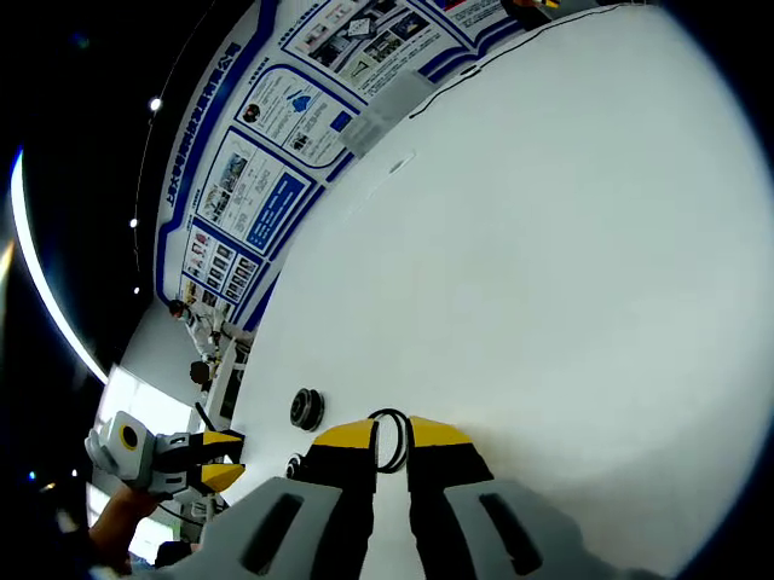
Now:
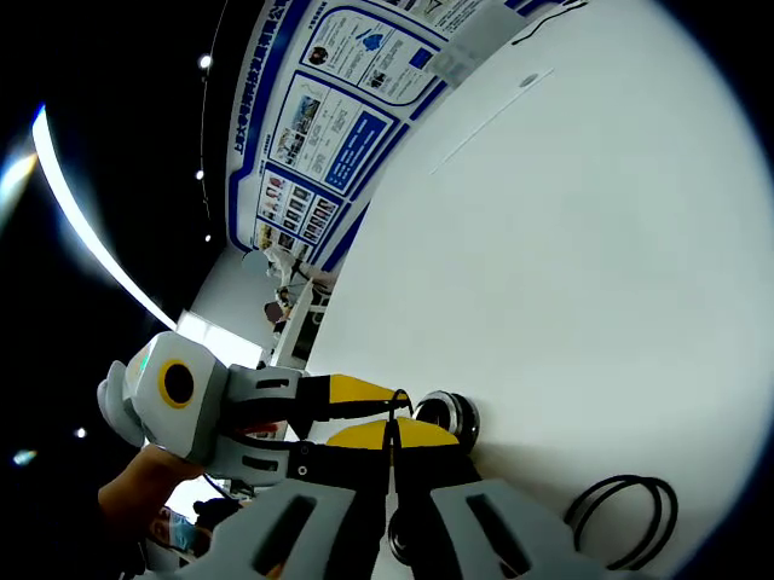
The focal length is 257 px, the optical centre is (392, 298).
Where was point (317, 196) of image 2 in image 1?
[239, 255]
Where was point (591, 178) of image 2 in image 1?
[393, 256]
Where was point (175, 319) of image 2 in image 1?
[107, 373]
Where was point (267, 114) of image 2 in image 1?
[200, 167]
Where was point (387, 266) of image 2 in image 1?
[288, 323]
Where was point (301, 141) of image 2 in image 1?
[227, 199]
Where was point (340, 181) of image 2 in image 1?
[260, 241]
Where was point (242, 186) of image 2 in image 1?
[170, 240]
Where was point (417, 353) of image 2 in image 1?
[300, 377]
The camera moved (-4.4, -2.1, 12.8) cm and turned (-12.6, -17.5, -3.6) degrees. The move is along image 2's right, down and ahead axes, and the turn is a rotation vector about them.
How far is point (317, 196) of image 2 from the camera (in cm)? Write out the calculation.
In image 1: (239, 255)
Lens distortion: too large to triangulate
Depth ~ 275.3 cm
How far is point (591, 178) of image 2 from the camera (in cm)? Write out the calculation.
In image 1: (393, 256)
Lens distortion: too large to triangulate
Depth ~ 11.5 cm
